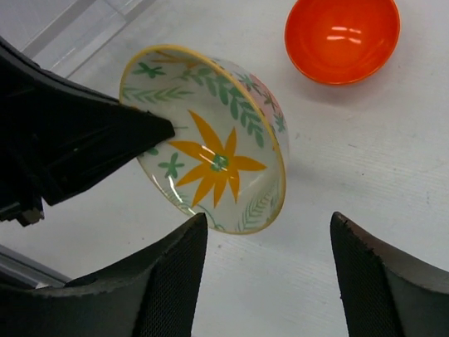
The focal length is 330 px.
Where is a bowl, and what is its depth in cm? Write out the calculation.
Position in the image: (342, 31)
Endpoints: (285, 30), (399, 30)
Span in pixels = 399 - 285 = 114 px
Actual span ≈ 11.1 cm
Depth = focal length * actual span / span in pixels = 330 * 11.1 / 114 = 32.1 cm
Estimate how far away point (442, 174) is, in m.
0.34
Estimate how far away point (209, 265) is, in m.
0.39
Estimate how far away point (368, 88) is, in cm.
36.0
